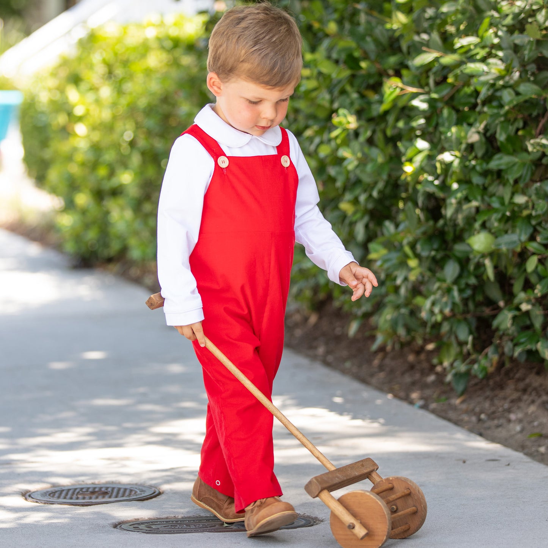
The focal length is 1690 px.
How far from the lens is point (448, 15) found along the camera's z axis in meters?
7.41

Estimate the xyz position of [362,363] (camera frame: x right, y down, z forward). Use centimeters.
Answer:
(53, 54, 1006)

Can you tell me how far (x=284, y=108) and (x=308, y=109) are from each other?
4002 mm

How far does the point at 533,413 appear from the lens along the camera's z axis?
7602 millimetres

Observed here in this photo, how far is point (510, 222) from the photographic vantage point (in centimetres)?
710

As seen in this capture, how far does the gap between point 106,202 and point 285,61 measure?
1227 centimetres

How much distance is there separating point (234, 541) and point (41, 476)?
4.91ft

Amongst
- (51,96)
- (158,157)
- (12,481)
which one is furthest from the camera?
(51,96)

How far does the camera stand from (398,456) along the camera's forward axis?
22.6 feet

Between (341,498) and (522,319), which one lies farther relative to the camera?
(522,319)

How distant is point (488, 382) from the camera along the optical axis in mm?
8461

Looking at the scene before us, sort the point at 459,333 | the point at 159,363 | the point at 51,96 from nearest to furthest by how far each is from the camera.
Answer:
the point at 459,333 < the point at 159,363 < the point at 51,96

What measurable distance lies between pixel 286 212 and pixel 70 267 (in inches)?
509

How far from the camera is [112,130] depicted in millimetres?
16594

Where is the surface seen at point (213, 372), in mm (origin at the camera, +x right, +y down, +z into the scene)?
(-198, 322, 5504)

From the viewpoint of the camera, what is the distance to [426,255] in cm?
776

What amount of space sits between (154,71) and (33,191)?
11.5 metres

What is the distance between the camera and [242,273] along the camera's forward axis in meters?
5.44

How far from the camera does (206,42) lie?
1141 cm

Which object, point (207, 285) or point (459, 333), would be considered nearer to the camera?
point (207, 285)

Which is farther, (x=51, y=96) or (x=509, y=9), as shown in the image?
(x=51, y=96)

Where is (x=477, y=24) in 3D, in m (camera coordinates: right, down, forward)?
(0.86, -1.05, 7.12)

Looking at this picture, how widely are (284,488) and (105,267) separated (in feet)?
39.8
